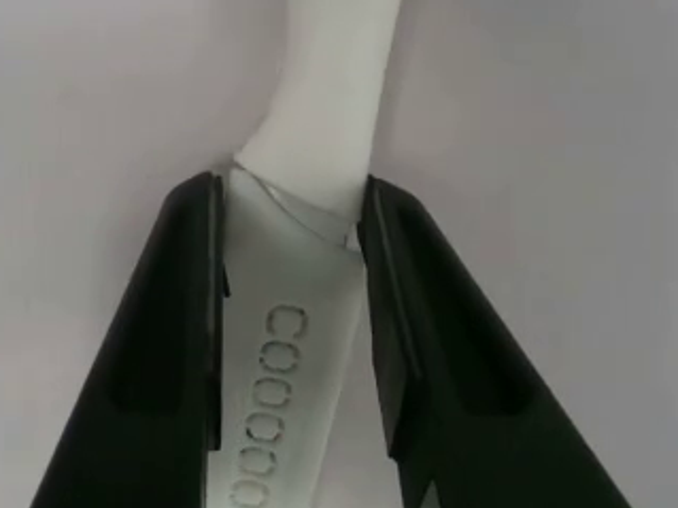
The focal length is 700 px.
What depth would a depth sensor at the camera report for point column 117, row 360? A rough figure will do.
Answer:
Approximately 3in
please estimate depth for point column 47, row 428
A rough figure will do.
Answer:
Approximately 6in
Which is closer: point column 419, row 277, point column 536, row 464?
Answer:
Point column 536, row 464
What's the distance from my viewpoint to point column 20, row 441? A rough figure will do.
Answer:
Approximately 6in
